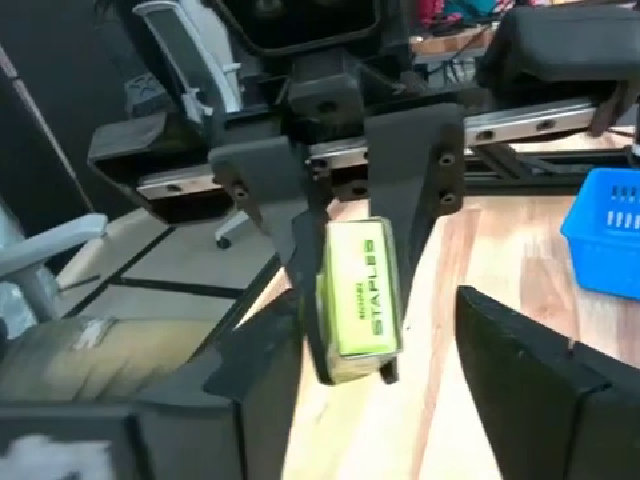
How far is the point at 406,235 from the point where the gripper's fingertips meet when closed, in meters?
0.03

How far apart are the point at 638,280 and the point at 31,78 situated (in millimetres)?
2865

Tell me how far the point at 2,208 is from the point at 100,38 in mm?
1077

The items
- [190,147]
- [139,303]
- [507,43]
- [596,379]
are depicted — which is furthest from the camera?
[139,303]

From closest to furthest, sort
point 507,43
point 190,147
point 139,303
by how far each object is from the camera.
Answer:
point 507,43 < point 190,147 < point 139,303

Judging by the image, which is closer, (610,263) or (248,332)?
(248,332)

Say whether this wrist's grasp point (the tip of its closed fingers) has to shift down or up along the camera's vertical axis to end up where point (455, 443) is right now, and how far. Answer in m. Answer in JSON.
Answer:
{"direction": "down", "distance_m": 0.102}

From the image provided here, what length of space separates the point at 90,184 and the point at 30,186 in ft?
0.99

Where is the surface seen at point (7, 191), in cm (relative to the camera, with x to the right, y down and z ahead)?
(-168.2, -26.3, 242.5)

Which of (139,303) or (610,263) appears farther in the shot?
(139,303)

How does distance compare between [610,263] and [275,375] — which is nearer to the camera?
[275,375]

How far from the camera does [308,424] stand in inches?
11.29

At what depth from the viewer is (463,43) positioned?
4.419 feet

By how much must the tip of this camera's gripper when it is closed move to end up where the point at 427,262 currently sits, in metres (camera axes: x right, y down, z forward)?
(0.084, 0.003, 0.294)

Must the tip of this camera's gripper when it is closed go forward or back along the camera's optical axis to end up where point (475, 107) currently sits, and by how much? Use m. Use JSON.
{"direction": "forward", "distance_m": 0.030}

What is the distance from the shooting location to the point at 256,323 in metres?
0.09

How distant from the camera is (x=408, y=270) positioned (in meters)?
0.13

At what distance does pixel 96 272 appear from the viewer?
92.94 inches

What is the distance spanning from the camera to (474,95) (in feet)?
0.45

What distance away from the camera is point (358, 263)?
3.48 inches

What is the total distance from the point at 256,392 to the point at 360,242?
0.04 metres

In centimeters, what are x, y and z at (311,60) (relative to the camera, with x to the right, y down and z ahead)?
(-0.3, -5.8, 13.9)

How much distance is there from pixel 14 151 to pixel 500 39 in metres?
2.86

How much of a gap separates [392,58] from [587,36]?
0.06 metres

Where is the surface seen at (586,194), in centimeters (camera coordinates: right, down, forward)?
(22.1, -3.8, 34.5)

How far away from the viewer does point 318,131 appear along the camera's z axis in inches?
5.80

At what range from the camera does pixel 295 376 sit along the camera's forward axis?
94 mm
